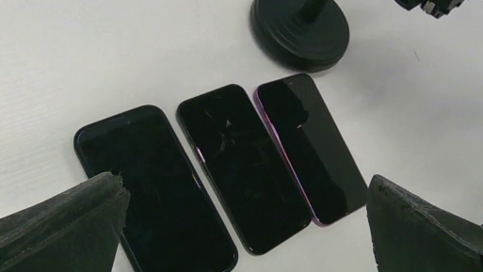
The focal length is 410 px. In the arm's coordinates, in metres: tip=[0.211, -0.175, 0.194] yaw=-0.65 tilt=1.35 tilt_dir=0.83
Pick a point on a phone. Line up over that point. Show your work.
Phone: at (180, 248)
Where the gripper would land: (157, 253)
Gap right in the image ≈ 0.017 m
Gap up in the image ≈ 0.004 m
Image right, in the arm's axes = (cos(yaw), sin(yaw)) = (cos(-0.65), sin(-0.65)) = (0.796, -0.605)
Image up, in the arm's axes = (-sin(yaw), cos(yaw)) = (0.605, 0.796)
Move = gap right × image right + gap up × image up = 0.017 × (0.796, -0.605) + 0.004 × (0.605, 0.796) = (0.016, -0.007) m
Target = tip + move = (0.211, -0.175) + (0.016, -0.007) = (0.227, -0.182) m
Distance to move = √(0.016² + (-0.007)²) = 0.017 m
Lined up already (within 0.02 m)? 0.017 < 0.02, so yes
